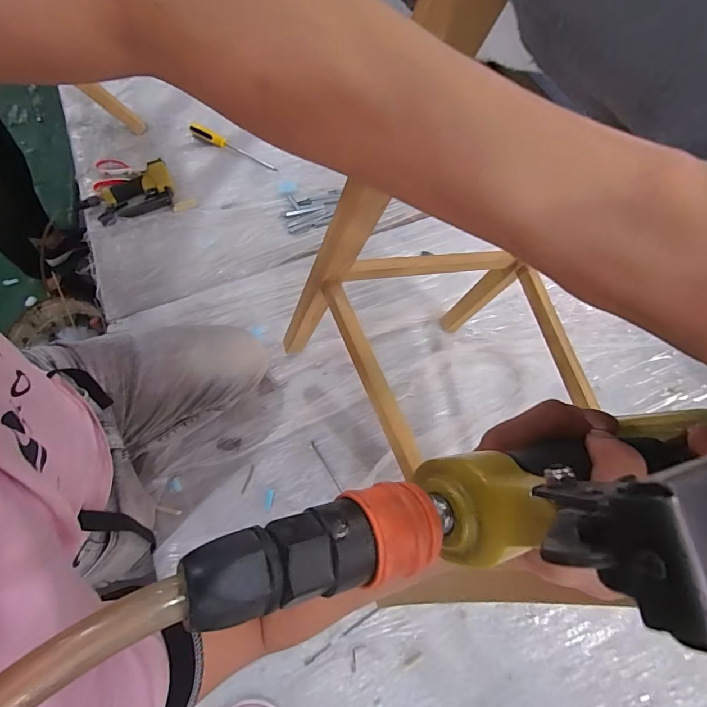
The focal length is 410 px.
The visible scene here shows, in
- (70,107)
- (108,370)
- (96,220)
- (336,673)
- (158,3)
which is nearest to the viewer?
(158,3)

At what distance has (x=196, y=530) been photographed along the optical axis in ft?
2.327

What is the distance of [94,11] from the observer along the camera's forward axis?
0.149 metres

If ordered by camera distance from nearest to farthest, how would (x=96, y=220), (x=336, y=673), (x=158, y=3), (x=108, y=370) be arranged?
(x=158, y=3) → (x=108, y=370) → (x=336, y=673) → (x=96, y=220)

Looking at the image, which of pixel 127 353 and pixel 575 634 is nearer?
pixel 127 353

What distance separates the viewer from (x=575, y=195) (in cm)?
14.4

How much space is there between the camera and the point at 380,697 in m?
0.648

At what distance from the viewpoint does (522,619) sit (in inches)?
28.04

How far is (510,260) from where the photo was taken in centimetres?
69.6

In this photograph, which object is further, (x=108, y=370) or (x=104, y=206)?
(x=104, y=206)

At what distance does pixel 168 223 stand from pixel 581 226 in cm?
100.7

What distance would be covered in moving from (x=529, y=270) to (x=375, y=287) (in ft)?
1.106

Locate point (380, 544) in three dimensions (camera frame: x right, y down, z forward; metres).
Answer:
(0.007, 0.055, 0.124)

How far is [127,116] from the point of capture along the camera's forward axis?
1.051 meters

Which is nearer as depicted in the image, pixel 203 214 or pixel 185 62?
pixel 185 62

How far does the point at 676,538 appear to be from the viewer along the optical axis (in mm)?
78

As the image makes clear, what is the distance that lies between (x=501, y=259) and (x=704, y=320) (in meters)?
0.583

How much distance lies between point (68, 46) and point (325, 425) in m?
0.709

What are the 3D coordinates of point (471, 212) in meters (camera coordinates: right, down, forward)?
(0.046, -0.056, 0.163)

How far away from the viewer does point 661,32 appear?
168 mm

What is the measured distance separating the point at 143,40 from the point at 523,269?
2.121 ft

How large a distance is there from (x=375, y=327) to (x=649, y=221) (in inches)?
29.40

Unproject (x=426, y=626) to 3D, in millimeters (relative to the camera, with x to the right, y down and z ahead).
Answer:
(113, 433, 689)
